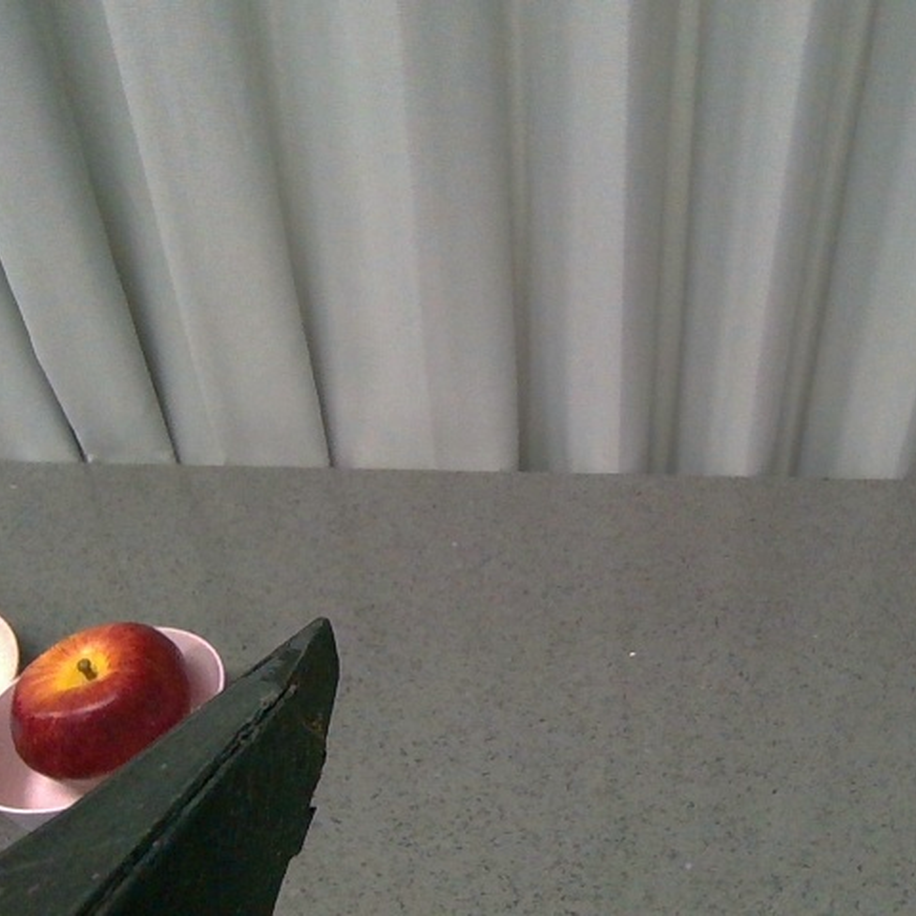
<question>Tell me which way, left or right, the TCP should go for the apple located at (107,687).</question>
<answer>left</answer>
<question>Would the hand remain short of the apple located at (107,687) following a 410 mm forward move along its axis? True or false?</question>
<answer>False</answer>
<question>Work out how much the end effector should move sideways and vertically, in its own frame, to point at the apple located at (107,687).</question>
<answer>Left 242 mm; down 215 mm</answer>
